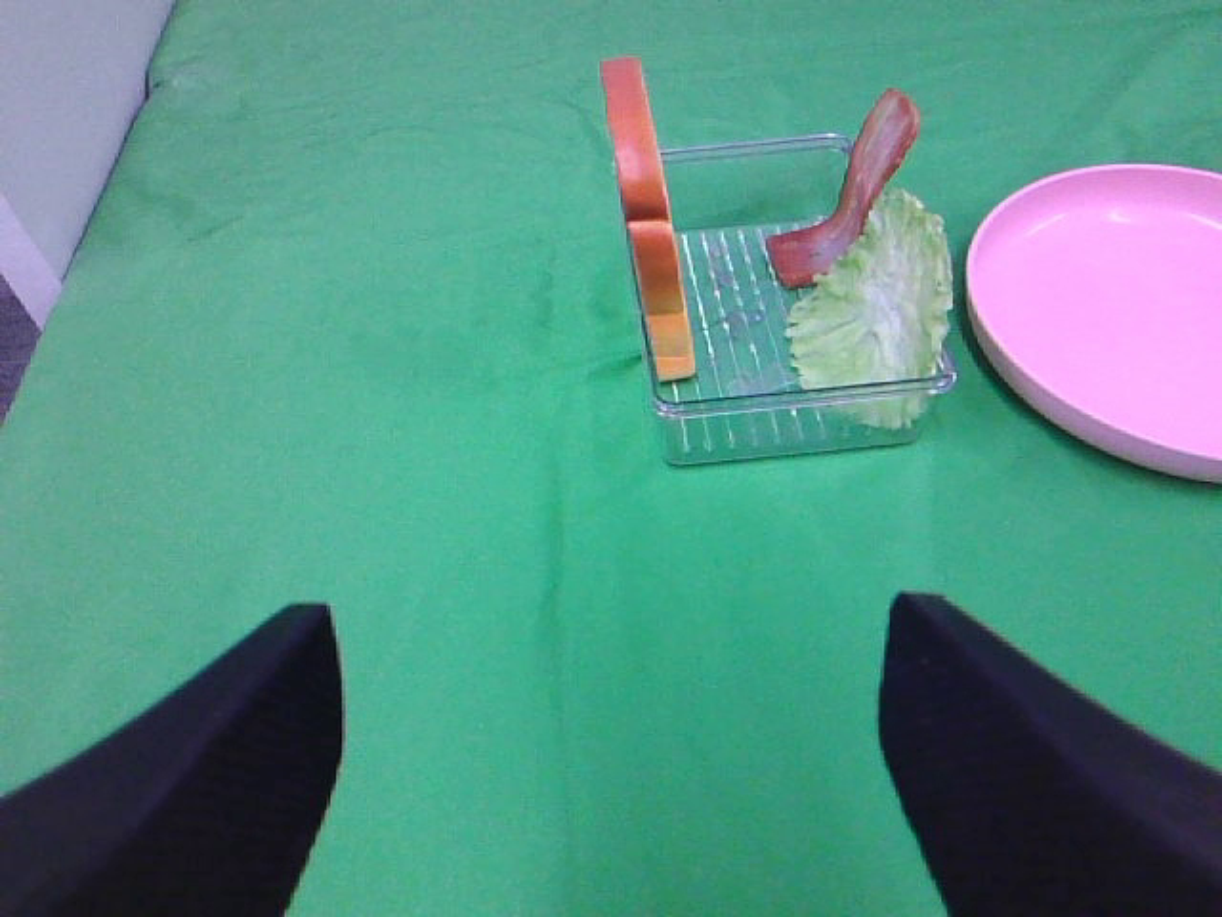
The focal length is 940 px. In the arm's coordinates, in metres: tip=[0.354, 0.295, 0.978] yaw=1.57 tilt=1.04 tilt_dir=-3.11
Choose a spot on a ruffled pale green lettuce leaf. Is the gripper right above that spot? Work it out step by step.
Ruffled pale green lettuce leaf: pixel (871, 323)
Where the gripper would land: below the image
Error right in the image ≈ 0.128 m
Error up in the image ≈ 0.281 m
Image right, in the arm's axes = (cos(yaw), sin(yaw)) = (cos(1.57), sin(1.57)) = (0.001, 1.000)
Image up, in the arm's axes = (-sin(yaw), cos(yaw)) = (-1.000, 0.001)
Move = error right * image right + error up * image up = 0.128 * (0.001, 1.000) + 0.281 * (-1.000, 0.001) = (-0.281, 0.128) m
Goal = tip + move = (0.354, 0.295) + (-0.281, 0.128) = (0.073, 0.423) m
Length of the move = sqrt((-0.281)^2 + 0.128^2) = 0.309 m
Lined up (within 0.02 m)? 0.309 >= 0.02, so no
